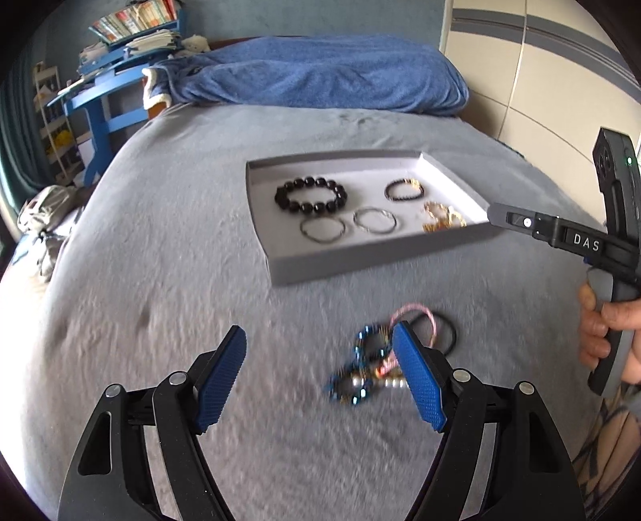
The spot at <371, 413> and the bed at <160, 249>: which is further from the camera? The bed at <160, 249>
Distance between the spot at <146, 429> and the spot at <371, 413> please Around 0.158 m
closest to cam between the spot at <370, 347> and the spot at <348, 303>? The spot at <370, 347>
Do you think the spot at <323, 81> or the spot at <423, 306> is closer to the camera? The spot at <423, 306>
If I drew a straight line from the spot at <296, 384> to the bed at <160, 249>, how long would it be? Around 0.199 m
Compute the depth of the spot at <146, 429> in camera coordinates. Around 0.110 m
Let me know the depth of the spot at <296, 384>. Around 0.153 m
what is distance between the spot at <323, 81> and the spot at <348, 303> Around 0.924 m
